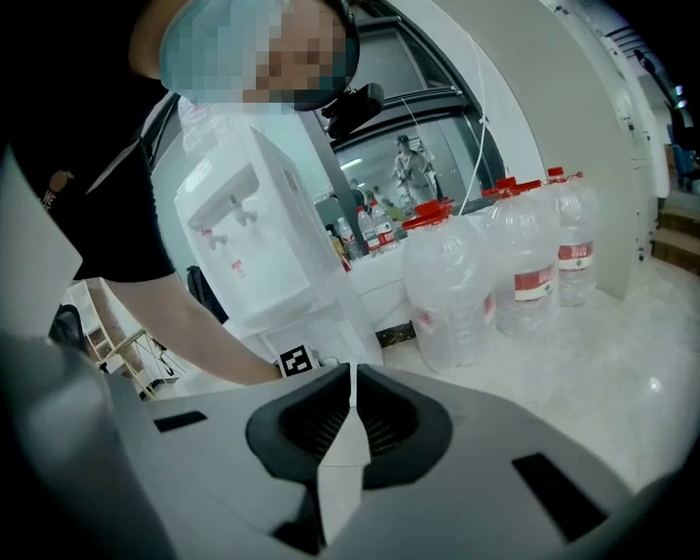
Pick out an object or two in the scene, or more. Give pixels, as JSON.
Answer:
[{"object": "white water dispenser", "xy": [245, 236]}]

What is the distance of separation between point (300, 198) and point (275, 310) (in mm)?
302

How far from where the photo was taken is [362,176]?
1165 millimetres

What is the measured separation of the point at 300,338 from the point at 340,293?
7.68 inches

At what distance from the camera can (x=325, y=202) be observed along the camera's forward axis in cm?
95.6

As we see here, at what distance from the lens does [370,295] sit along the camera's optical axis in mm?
655

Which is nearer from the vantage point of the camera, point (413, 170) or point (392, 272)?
point (392, 272)

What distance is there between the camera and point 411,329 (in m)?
0.689

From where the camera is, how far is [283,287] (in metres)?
0.377

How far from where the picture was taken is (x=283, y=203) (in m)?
0.299

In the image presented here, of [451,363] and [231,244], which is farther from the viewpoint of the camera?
[451,363]

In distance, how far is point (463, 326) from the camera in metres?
0.370

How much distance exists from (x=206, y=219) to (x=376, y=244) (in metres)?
0.618

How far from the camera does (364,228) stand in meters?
0.712

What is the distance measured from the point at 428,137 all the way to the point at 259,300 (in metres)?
1.655

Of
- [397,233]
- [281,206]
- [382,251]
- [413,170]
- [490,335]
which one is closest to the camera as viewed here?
[281,206]

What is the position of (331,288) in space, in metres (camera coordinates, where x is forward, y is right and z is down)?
(0.397, -0.050, 0.022)

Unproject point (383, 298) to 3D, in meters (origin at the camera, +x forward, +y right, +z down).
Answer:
(0.653, 0.123, 0.077)
